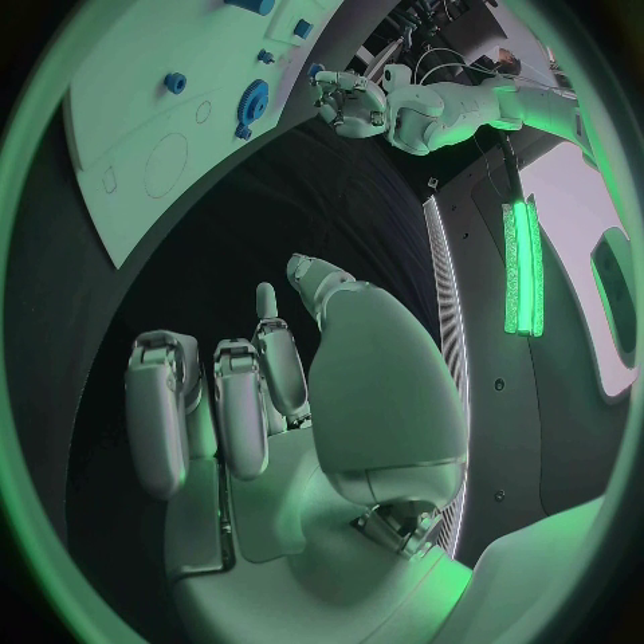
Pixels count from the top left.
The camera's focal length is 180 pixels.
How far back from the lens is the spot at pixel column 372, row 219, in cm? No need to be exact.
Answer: 133 cm.
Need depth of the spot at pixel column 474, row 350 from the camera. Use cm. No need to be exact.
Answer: 121 cm.
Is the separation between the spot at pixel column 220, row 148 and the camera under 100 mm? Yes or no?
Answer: No.
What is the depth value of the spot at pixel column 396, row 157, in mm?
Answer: 2180 mm.
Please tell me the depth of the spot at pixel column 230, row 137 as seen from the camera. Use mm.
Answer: 208 mm.
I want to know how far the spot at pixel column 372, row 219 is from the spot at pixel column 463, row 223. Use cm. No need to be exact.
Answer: 157 cm.
